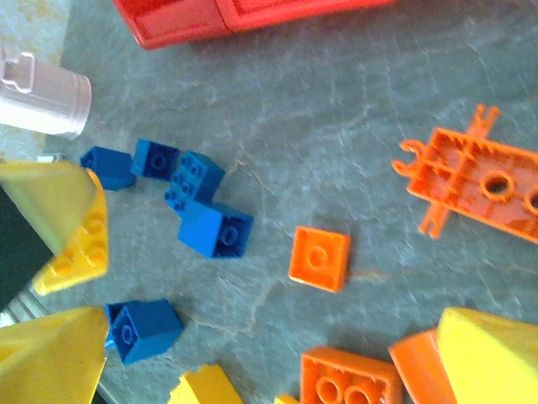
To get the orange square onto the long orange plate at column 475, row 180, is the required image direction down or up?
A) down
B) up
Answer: B) up
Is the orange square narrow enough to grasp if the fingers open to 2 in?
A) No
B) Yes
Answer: B) Yes
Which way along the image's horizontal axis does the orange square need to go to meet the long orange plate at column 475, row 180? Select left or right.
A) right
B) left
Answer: A) right
